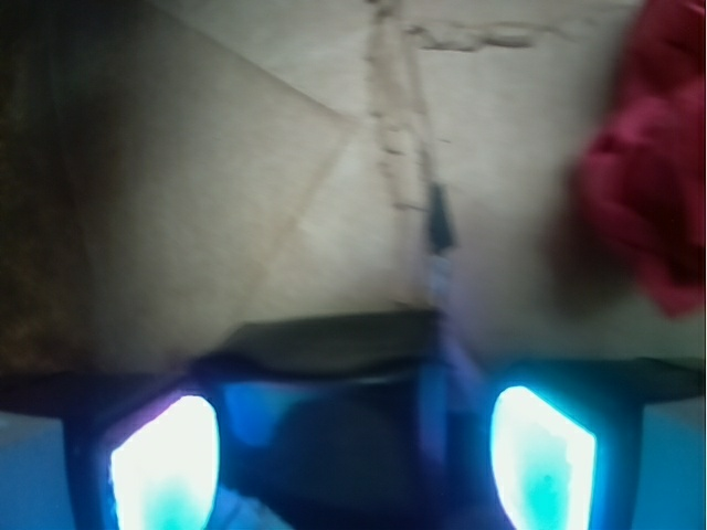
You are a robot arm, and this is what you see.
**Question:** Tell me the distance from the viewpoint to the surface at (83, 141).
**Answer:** 3.7 inches

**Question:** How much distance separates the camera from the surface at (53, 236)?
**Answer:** 3.8 inches

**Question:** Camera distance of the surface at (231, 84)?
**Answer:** 3.3 inches

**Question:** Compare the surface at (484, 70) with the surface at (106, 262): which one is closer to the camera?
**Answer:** The surface at (484, 70)

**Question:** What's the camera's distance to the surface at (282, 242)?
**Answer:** 3.4 inches

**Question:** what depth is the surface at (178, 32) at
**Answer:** 3.3 inches

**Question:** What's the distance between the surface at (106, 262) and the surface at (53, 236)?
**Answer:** 0.7 inches

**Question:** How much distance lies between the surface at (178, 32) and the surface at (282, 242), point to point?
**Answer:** 2.3 inches

